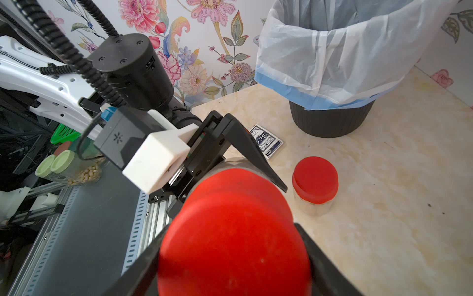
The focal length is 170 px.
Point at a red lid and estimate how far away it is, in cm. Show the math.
Location: (314, 176)
Edge pixels: (309, 201), (323, 158)
Apparent size = √((323 − 309)² + (201 − 158)²) = 45 px
Real size ≈ 7.2 cm
Depth = focal length × real size ÷ apparent size = 170 × 7.2 ÷ 45 = 27.2 cm
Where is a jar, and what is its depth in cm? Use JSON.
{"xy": [81, 171], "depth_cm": 63.7}
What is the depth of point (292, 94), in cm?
32.0
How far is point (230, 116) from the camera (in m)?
0.17
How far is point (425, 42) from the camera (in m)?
0.22
